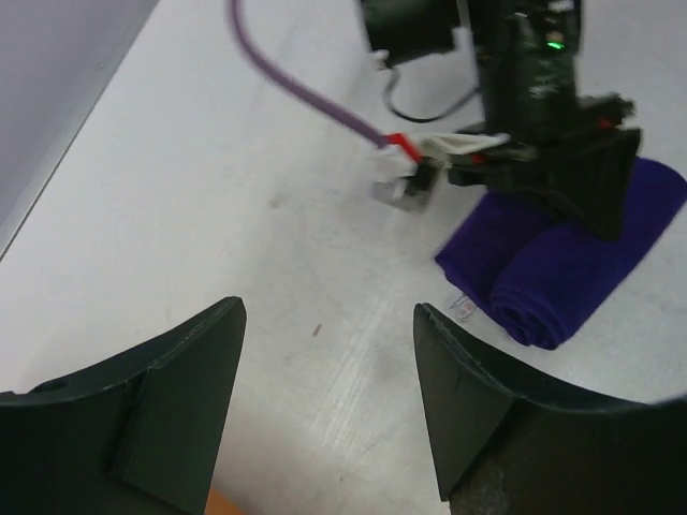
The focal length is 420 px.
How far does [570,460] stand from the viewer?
5.2 centimetres

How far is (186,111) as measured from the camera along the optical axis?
45.1cm

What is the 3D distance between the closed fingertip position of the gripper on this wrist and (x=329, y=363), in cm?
23.1

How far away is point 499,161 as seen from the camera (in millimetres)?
259

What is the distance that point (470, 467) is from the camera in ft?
0.273

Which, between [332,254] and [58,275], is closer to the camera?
[332,254]

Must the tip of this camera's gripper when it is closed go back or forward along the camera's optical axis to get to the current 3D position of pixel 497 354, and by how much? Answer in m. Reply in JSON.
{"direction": "back", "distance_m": 0.054}

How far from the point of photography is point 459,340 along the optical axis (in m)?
0.105

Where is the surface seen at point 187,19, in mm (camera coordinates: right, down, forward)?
(-176, -277, 476)

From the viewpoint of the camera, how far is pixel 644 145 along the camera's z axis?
358mm

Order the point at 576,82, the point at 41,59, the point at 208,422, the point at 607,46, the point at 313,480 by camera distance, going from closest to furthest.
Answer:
the point at 208,422 → the point at 576,82 → the point at 313,480 → the point at 607,46 → the point at 41,59

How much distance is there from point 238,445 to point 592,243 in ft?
1.077

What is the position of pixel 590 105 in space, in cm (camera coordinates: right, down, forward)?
(14.9, -9.4, 25.0)

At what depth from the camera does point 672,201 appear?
0.297 m

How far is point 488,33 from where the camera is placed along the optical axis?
24.8 centimetres

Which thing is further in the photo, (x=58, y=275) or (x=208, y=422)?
(x=58, y=275)

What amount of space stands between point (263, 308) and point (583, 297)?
260 mm

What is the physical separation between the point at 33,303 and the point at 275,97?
1.087 ft

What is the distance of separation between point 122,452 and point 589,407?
75mm

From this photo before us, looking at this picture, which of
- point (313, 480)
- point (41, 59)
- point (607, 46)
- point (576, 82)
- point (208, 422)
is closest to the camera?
point (208, 422)

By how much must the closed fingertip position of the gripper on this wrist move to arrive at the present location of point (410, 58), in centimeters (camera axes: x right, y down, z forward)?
(4.8, -14.3, 11.0)

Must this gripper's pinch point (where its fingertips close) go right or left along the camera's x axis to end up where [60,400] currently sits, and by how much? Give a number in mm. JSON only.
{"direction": "left", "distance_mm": 35}

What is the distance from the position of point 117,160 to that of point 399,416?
1.282 feet

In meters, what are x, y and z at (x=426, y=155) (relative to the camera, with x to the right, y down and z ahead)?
(0.048, -0.061, 0.238)

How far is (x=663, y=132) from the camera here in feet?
1.171

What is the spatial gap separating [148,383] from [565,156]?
0.839 ft
